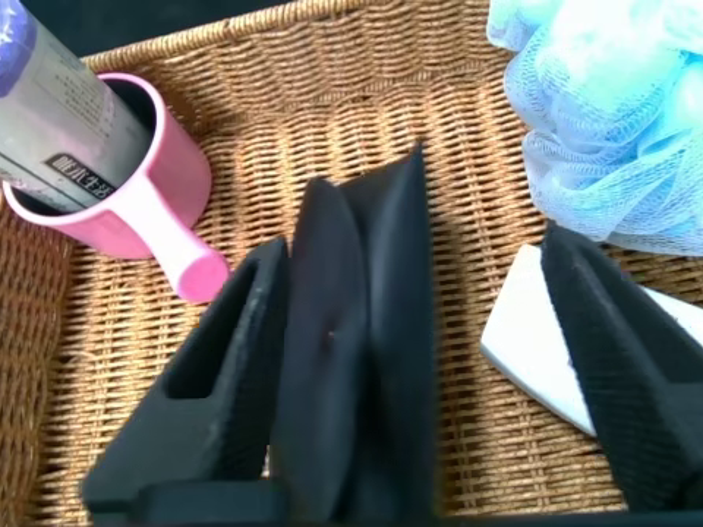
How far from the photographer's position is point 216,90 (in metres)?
0.26

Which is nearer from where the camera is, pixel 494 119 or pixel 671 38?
pixel 671 38

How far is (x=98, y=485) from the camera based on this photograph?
2.67 inches

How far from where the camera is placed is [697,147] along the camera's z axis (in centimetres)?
13.2

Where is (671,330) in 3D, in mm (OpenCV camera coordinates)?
(58, 12, 82)

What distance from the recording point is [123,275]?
26.9 cm

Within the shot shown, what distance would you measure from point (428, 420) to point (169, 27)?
0.33 metres

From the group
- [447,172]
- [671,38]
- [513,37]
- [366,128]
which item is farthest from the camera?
[366,128]

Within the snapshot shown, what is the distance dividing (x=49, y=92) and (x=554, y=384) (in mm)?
221

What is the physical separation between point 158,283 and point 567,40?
8.83 inches

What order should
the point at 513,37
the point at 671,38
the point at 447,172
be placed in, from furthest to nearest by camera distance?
the point at 447,172
the point at 513,37
the point at 671,38

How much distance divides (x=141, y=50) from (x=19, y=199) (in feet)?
0.30

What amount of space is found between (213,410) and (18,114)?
170 mm

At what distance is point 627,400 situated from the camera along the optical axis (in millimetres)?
81

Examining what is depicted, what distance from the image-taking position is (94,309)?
0.26 meters

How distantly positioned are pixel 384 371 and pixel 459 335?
2.77 inches

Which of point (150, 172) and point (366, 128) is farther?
point (366, 128)

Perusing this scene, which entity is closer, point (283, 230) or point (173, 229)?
point (173, 229)

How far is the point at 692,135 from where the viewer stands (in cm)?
13.3

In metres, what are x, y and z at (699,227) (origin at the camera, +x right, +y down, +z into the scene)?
(0.112, -0.012, 0.145)

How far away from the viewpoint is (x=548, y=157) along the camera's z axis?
0.17m

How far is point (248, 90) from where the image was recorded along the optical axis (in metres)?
0.27

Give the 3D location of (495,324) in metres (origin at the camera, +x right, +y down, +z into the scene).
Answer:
(0.052, 0.022, 0.166)
